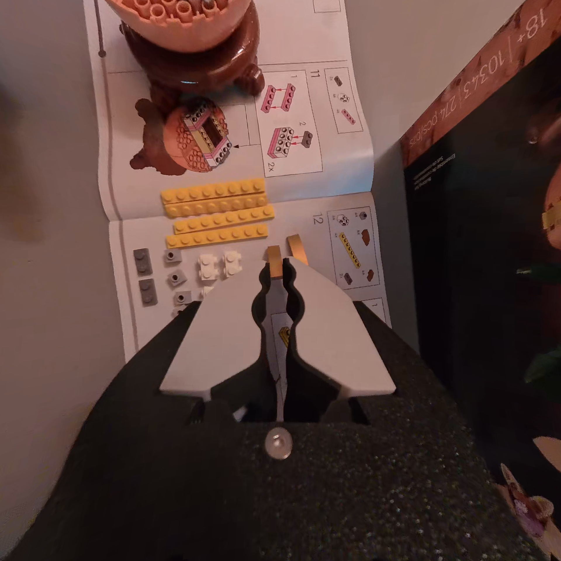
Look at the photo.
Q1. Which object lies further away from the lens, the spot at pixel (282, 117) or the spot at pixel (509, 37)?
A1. The spot at pixel (282, 117) is the more distant one.

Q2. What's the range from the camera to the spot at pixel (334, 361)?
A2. Somewhere near 2.8 in.

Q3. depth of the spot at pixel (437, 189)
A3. Approximately 5.4 in.

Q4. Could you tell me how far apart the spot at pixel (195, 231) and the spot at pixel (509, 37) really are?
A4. 6.8 in or so.

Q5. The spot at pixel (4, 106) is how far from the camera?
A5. Estimated at 5.9 in.

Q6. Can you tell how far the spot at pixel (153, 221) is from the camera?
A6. 6.1 in or so.

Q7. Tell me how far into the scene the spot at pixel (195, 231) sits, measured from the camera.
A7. It's about 6.0 in away.

